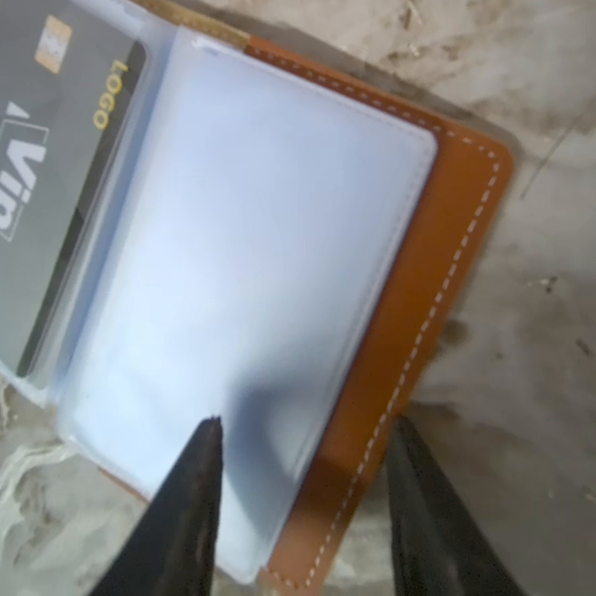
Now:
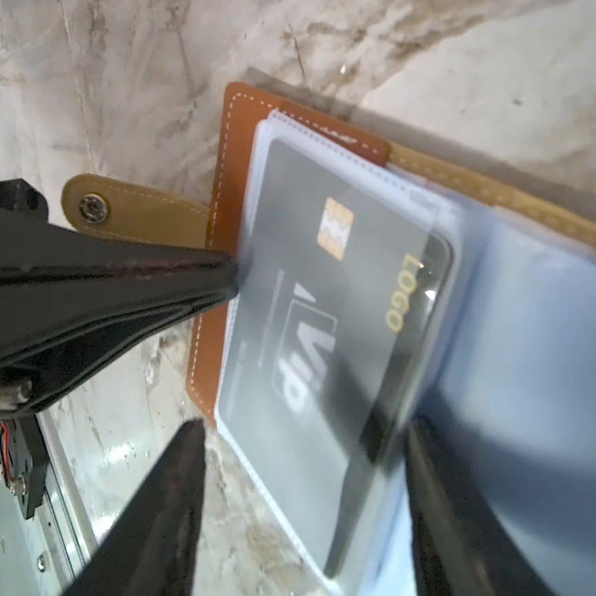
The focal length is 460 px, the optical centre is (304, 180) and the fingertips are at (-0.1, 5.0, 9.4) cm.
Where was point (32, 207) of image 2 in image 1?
out of view
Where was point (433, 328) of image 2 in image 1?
[133, 116]
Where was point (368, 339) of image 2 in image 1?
[76, 141]
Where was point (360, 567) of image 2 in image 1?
[53, 357]
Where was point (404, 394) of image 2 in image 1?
[107, 179]
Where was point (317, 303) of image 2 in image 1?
[30, 117]
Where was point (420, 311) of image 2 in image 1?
[120, 107]
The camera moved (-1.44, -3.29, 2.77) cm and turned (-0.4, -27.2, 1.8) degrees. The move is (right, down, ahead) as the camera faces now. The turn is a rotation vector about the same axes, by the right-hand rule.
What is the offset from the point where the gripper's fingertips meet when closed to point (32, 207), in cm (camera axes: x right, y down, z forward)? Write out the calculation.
Same point in image 1: out of view, so can't triangulate
Depth by eye ~ 16.4 cm
Right of the camera = (x - centre x) * depth / focal length = (32 - 304) * 16.4 / 460 = -9.7 cm
Down from the camera = (y - centre y) * depth / focal length = (207 - 180) * 16.4 / 460 = 1.0 cm
From the fingertips = (right, down, depth) - fingertips = (-9.7, 1.0, 16.4) - (-0.1, 5.0, 9.4) = (-9.6, -4.0, 7.0) cm
Between the fingers? no
